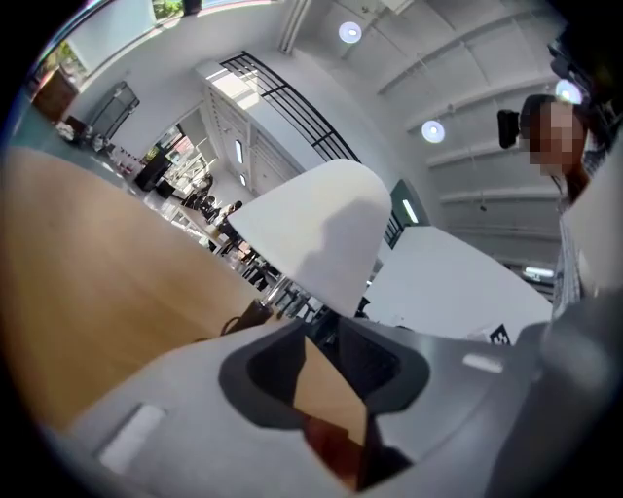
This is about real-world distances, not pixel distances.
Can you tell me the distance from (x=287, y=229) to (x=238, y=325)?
0.494 ft

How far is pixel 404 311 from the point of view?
7.118 feet

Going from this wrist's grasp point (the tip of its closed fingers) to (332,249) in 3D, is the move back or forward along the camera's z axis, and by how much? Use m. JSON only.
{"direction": "forward", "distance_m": 0.026}

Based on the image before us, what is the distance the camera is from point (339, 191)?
0.513ft

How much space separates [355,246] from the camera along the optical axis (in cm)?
14.9

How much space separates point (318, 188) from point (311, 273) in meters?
0.094

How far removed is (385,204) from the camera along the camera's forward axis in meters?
0.184

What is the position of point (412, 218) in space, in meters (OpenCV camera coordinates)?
(3.541, -1.097, 4.830)

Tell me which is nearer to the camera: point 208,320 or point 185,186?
point 208,320

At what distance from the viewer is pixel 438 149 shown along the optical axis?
9.993 ft

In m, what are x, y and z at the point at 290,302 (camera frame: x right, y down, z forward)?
(-0.479, 0.993, 2.555)

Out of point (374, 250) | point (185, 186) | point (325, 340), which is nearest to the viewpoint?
point (374, 250)

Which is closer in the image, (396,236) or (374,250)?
(374,250)

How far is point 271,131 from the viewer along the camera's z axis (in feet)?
6.670

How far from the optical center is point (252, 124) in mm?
2016

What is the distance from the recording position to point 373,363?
81 millimetres

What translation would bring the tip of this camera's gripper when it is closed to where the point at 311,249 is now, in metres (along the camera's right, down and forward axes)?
(-0.012, -0.052, 0.020)

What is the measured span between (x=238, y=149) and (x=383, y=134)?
367.1 cm

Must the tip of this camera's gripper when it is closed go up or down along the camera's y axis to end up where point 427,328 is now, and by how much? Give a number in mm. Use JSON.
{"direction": "down", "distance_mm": 1149}

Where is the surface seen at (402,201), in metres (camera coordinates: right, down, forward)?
(3.049, -1.643, 4.661)

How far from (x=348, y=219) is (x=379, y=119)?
4669 mm

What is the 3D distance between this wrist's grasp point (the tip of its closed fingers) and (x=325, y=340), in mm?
1656

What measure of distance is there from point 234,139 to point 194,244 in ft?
13.672

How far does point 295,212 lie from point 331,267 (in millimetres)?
63

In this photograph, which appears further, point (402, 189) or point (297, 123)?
point (402, 189)

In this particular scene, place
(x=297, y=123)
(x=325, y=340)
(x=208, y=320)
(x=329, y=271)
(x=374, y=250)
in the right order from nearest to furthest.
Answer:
(x=329, y=271)
(x=374, y=250)
(x=208, y=320)
(x=325, y=340)
(x=297, y=123)

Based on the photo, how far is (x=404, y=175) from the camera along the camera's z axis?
134.41 inches
